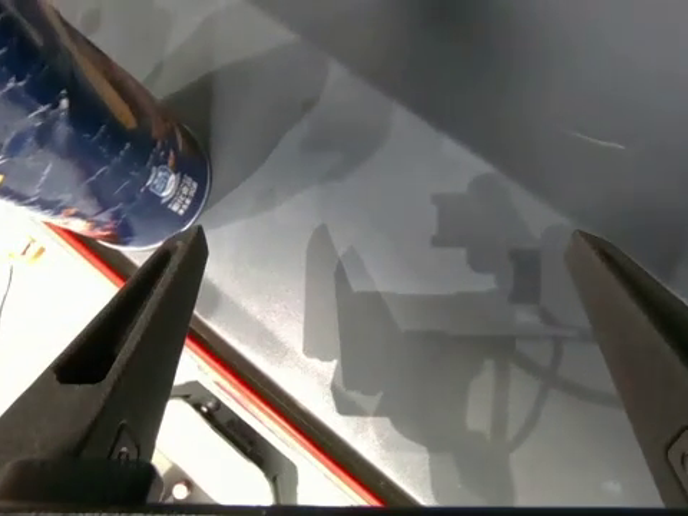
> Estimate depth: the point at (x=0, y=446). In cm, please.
6.6 centimetres.
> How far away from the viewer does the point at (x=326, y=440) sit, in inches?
8.3 inches.
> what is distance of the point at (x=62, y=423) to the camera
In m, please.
0.069 metres.
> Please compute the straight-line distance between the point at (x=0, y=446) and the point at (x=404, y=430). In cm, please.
17.0 centimetres.
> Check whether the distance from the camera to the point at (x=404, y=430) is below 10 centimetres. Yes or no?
No.
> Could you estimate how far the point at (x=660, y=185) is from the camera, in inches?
9.0 inches.
